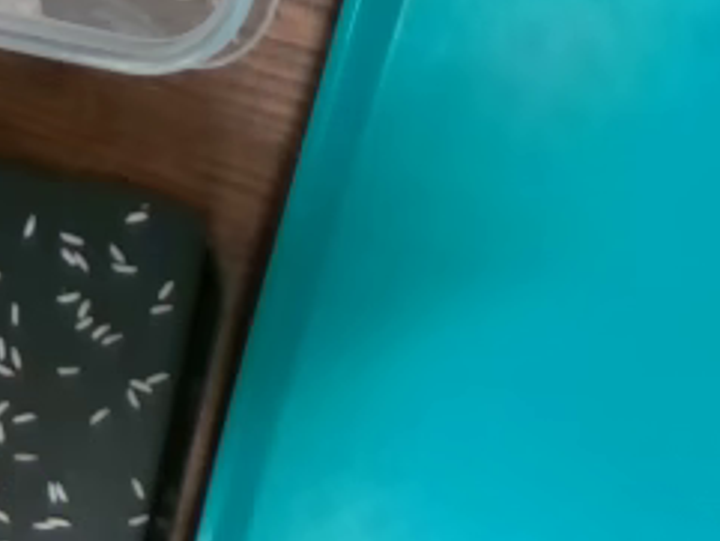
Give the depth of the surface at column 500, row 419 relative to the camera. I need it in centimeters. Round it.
about 31 centimeters
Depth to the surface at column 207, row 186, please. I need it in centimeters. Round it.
about 29 centimeters
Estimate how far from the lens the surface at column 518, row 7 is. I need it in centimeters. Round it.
about 28 centimeters
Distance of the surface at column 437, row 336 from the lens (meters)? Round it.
about 0.30 meters
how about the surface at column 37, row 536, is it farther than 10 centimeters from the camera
yep
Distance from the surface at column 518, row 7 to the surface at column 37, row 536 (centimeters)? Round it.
about 22 centimeters
